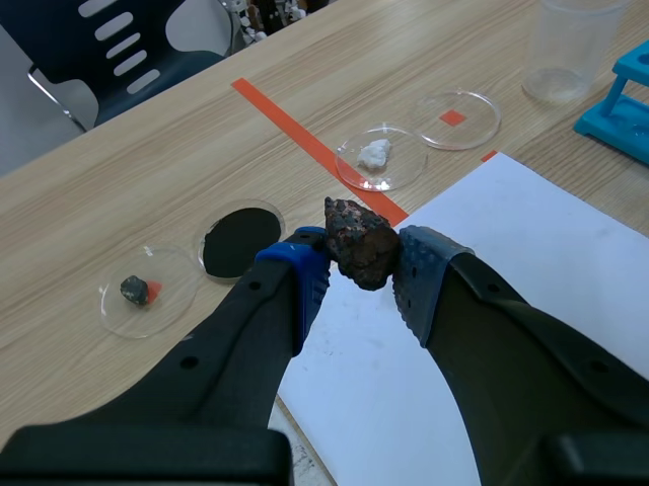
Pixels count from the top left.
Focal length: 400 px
Operator: What's the distance from my viewpoint to the point at <446, 33>?
A: 51 centimeters
B: 14 centimeters
C: 99 centimeters
D: 27 centimeters
Robot: A: 51 centimeters
Operator: Need depth of the point at <520, 36> from the camera.
A: 48 centimeters
B: 149 centimeters
C: 85 centimeters
D: 262 centimeters
Robot: A: 48 centimeters
Operator: The point at <392, 318> and the point at <175, 17>: distance?
A: 1011 centimeters
B: 127 centimeters
C: 253 centimeters
D: 506 centimeters
Robot: B: 127 centimeters
Operator: What's the depth of the point at <175, 17> in this frame?
A: 119 centimeters
B: 81 centimeters
Robot: A: 119 centimeters
Operator: quick check: the point at <392, 318> or the point at <211, 389> closer to cam?
A: the point at <211, 389>
B: the point at <392, 318>
Robot: A: the point at <211, 389>
Operator: The point at <18, 263>: more than 22 centimeters from the lens or not?
A: Yes
B: No
Robot: A: Yes
